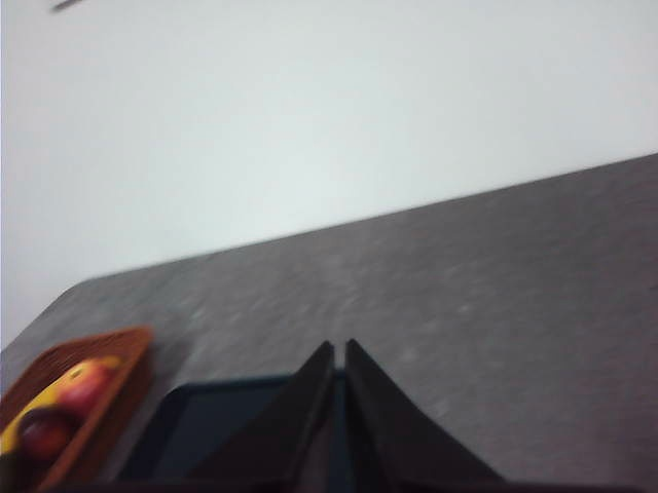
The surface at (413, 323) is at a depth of 535 mm.
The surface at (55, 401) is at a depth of 533 mm.
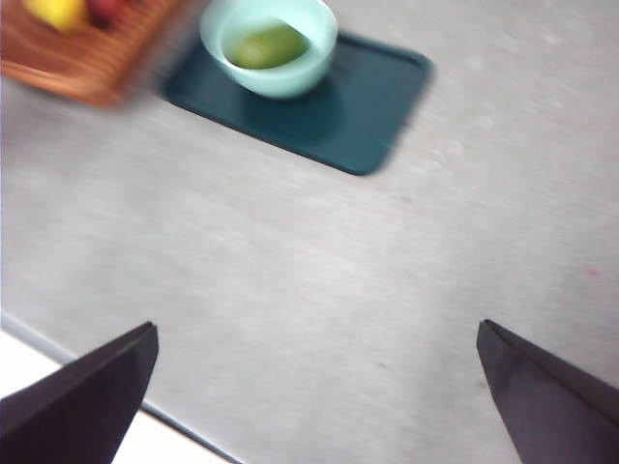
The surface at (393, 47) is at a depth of 480 mm.
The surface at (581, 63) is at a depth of 456 mm.
